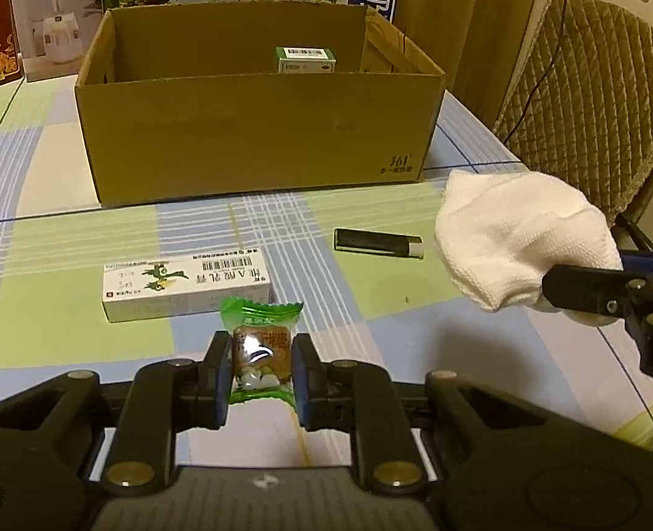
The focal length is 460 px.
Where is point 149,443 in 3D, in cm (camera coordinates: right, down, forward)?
(-2.8, 3.0, 6.7)

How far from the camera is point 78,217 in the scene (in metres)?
0.381

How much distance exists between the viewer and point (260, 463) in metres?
0.264

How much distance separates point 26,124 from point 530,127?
3.286 ft

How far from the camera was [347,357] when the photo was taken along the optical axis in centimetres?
32.9

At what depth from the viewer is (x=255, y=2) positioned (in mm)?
474

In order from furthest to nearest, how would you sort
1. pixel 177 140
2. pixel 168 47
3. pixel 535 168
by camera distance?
1. pixel 535 168
2. pixel 168 47
3. pixel 177 140

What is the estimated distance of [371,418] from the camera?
0.268ft

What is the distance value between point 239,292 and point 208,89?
0.535ft

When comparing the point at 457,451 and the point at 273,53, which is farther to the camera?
the point at 273,53

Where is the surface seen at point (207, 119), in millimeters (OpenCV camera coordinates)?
(-98, -122, 358)

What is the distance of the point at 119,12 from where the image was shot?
430mm

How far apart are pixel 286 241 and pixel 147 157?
144 millimetres

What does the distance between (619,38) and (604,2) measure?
0.088 metres

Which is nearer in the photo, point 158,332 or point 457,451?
point 457,451

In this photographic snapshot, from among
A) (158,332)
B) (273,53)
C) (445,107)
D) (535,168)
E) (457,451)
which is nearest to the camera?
(457,451)

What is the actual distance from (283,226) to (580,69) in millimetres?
797

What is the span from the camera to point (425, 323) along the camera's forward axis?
36.0 cm

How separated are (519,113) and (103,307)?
995 mm

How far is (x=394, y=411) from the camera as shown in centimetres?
8.3

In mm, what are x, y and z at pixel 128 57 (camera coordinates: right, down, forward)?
(-237, -253, 477)

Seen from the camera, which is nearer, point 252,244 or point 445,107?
point 252,244

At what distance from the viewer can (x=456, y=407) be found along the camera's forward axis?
85mm
